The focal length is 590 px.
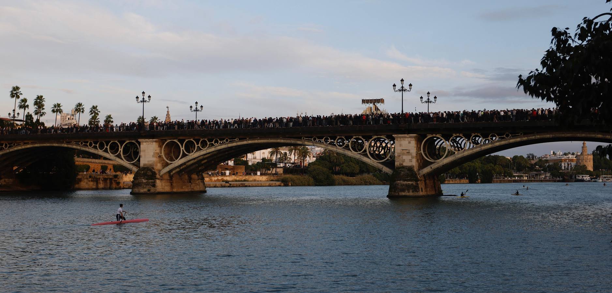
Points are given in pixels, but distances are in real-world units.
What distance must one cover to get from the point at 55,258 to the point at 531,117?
143ft

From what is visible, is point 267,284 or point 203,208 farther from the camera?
point 203,208

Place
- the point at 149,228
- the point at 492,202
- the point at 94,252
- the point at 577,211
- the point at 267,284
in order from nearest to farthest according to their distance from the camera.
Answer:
the point at 267,284, the point at 94,252, the point at 149,228, the point at 577,211, the point at 492,202

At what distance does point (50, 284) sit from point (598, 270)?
18967mm

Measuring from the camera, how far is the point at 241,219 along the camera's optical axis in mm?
42688

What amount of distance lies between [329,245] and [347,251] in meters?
2.02

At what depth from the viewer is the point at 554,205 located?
59188mm

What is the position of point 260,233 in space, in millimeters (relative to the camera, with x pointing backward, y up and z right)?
(-33188, -4923, -2548)

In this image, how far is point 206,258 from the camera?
80.3 ft

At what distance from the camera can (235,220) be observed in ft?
136

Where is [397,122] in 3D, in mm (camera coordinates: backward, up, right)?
(-61312, 2456, 9518)

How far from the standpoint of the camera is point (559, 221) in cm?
3969

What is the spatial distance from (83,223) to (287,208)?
19.6m

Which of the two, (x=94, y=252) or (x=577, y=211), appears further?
(x=577, y=211)

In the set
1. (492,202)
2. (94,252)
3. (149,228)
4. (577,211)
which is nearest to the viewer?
(94,252)

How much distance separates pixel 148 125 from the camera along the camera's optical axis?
7844 centimetres

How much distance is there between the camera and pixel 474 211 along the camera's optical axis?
4903 cm

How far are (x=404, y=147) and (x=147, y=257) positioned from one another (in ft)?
129

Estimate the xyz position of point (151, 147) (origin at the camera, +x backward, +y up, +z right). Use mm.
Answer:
(-73062, -101, -19172)

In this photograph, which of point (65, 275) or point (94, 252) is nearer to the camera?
point (65, 275)

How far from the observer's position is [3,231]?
34.3 metres

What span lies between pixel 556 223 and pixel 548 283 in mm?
20582

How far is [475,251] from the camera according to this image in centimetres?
2606
